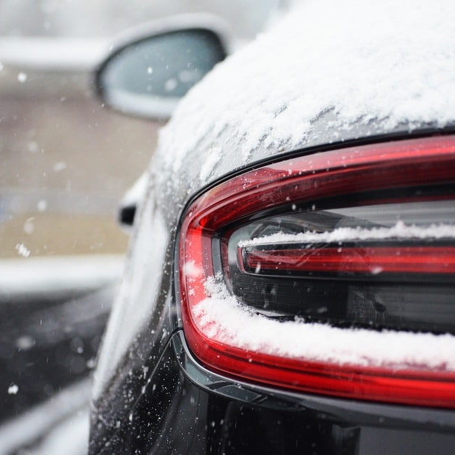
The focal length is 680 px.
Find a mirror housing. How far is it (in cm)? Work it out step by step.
Position in the image: (160, 65)
Endpoints: (102, 101), (223, 28)
Size in the image = sqrt((223 - 102)**2 + (101 - 28)**2) = 141 px
Real size ~ 21.0 cm
Depth = focal length * real size / size in the image = 680 * 21.0 / 141 = 101.3 cm
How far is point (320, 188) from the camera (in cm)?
68.1
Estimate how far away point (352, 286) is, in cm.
67.9
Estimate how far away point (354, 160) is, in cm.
67.4
